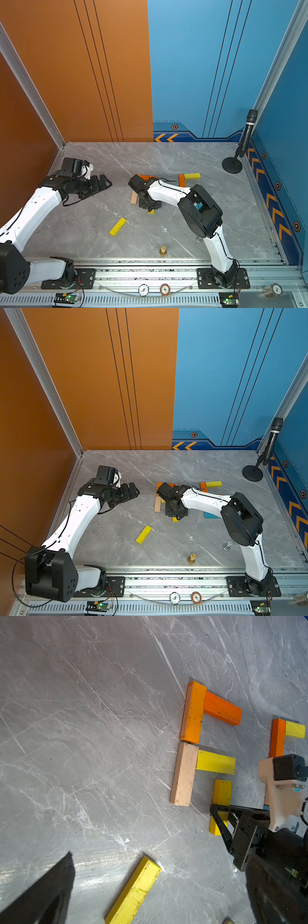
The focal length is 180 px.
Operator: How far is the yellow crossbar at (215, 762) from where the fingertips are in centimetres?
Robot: 23.1
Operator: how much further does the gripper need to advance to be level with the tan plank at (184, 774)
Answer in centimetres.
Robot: 17.3
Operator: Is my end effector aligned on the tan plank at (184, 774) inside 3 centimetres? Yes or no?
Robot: No
